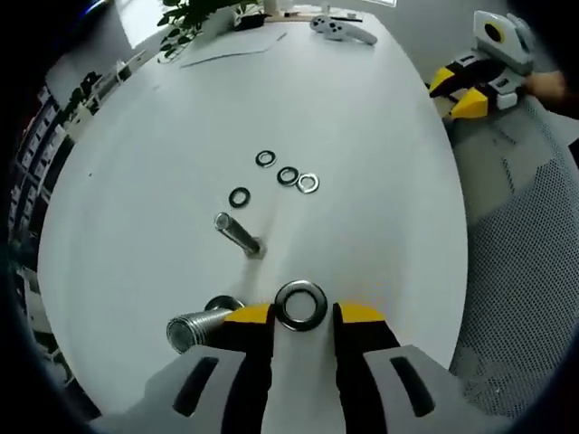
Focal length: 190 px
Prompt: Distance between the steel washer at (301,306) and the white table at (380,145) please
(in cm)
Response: 16.6

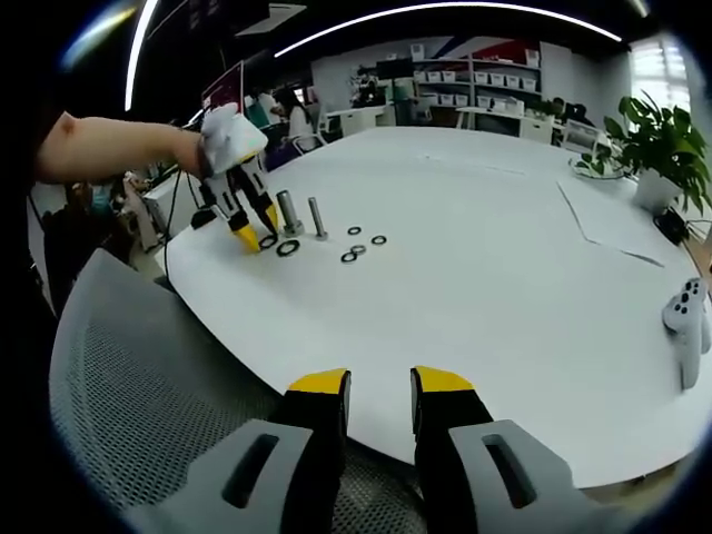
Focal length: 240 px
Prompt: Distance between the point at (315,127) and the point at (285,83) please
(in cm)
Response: 321.6

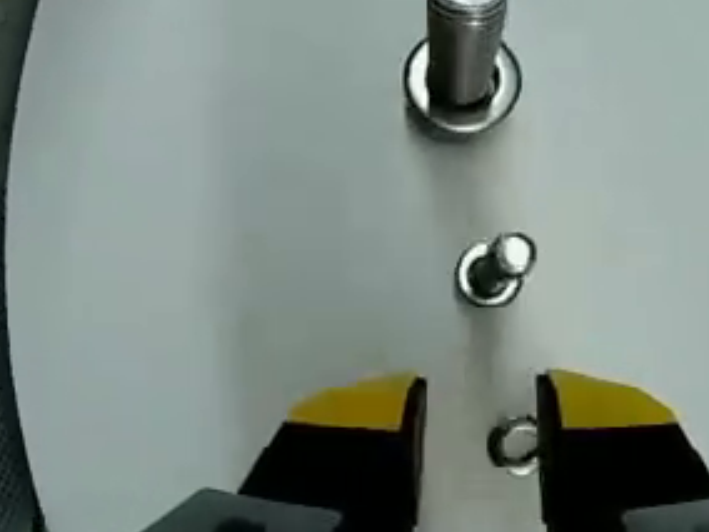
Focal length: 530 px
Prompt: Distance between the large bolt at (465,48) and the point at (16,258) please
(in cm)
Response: 19.1

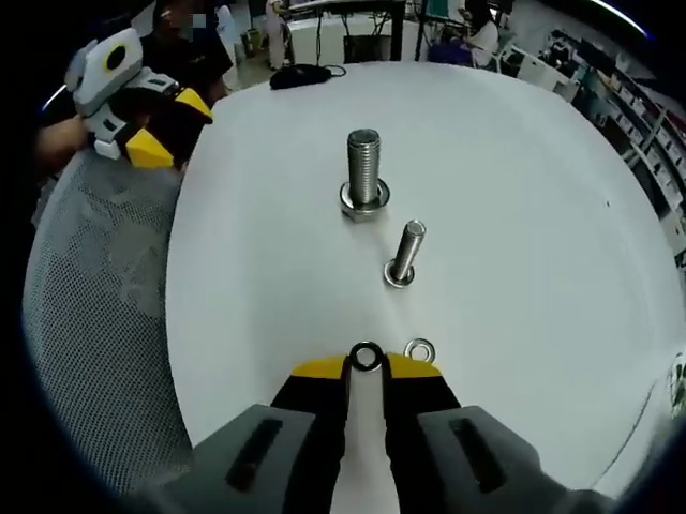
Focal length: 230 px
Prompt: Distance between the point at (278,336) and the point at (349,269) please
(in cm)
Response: 6.7

